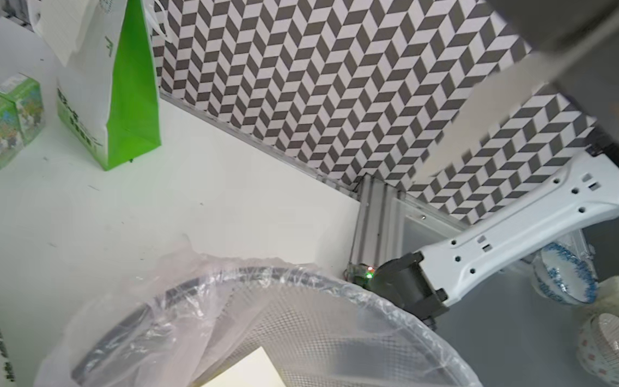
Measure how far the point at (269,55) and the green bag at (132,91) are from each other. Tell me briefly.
The distance separating the point at (269,55) and the green bag at (132,91) is roughly 24.7 cm.
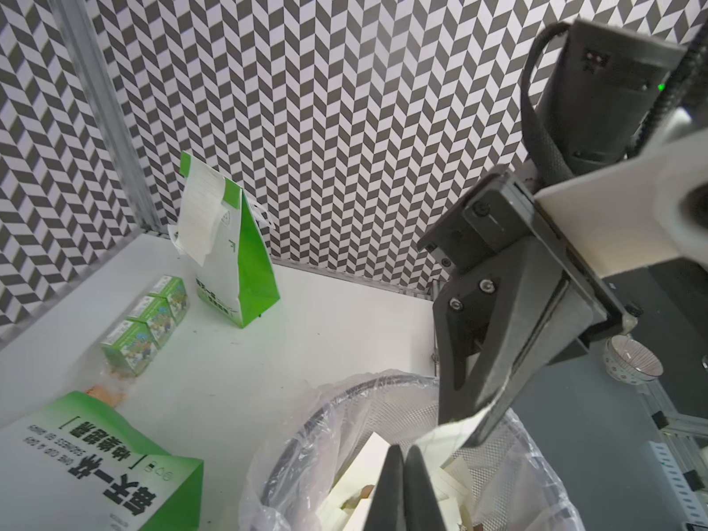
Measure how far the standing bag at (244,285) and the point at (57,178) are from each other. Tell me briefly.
The distance separating the standing bag at (244,285) and the point at (57,178) is roughly 33.1 cm.
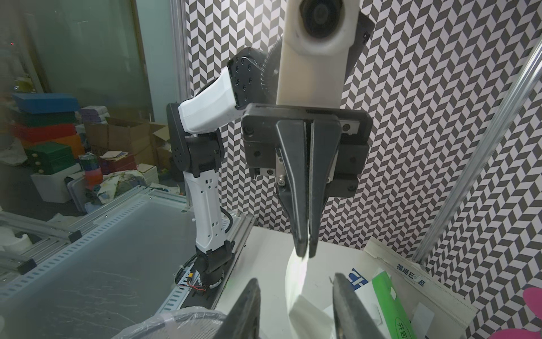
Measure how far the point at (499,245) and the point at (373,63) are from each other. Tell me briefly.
The distance separating the point at (499,245) and the point at (373,63) is roughly 57.5 cm.
